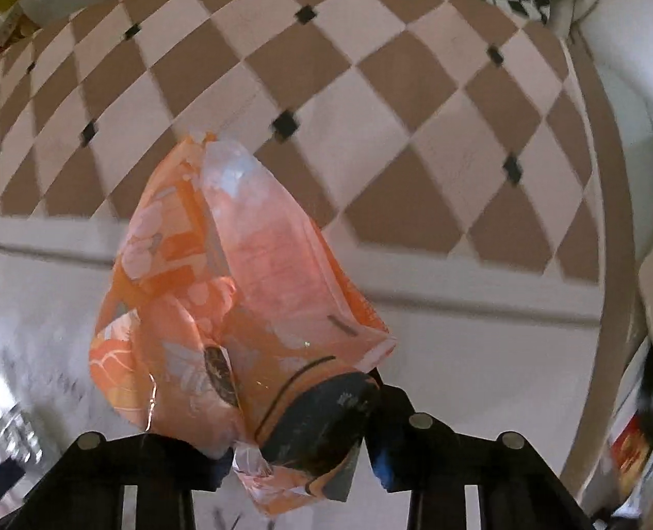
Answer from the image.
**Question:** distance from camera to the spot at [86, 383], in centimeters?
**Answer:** 13.3 cm.

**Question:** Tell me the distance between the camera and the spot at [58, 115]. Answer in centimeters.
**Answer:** 14.2 cm.

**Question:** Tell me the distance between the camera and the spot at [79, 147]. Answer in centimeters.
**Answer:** 14.1 cm.

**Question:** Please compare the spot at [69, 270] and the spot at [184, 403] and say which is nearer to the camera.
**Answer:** The spot at [184, 403].

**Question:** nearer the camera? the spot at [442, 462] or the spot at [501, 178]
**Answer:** The spot at [442, 462].

